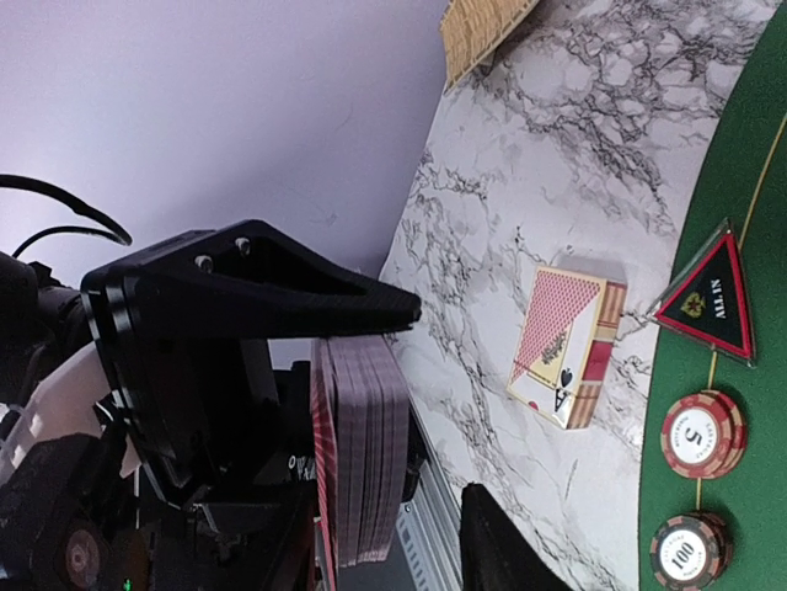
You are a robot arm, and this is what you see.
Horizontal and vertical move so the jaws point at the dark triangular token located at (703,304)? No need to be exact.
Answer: 15 cm right; 1 cm up
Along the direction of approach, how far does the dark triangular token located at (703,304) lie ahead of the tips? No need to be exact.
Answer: ~8 cm
